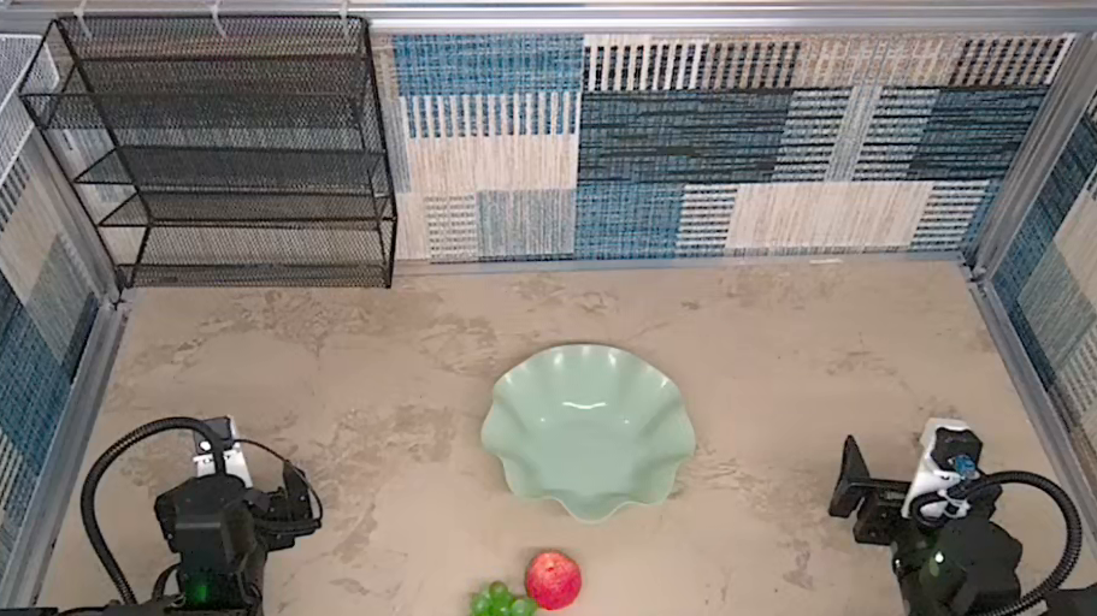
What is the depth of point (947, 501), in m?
0.769
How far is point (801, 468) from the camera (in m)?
1.032
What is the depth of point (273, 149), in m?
1.131
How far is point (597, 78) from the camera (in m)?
1.065
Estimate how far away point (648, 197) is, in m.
1.202
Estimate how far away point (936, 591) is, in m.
0.727
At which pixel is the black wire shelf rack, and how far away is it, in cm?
(205, 152), 112.9 cm
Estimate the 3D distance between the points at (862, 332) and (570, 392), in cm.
40.0
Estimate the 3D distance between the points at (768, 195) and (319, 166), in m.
0.583
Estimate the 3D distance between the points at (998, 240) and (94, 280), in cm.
122.0
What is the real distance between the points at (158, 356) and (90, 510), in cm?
45.5
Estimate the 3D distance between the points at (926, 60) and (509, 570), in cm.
74.5
